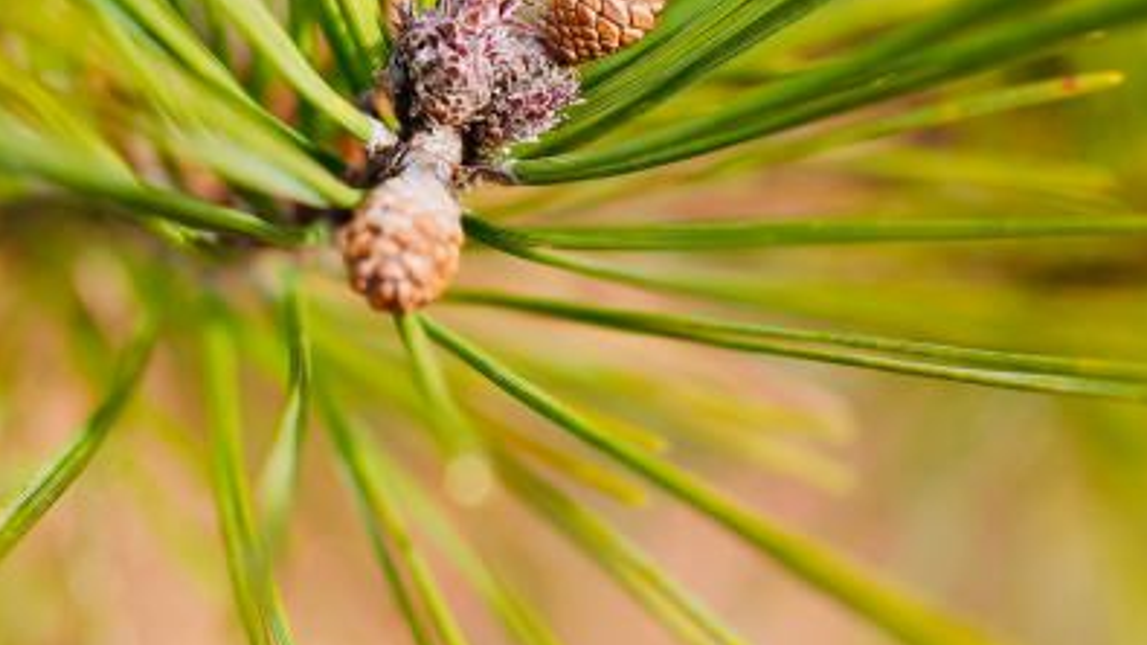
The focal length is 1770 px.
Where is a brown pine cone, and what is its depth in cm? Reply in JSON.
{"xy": [402, 242], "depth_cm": 13.1}
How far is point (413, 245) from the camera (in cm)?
13.1
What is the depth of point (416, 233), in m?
0.132
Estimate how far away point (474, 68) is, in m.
0.142
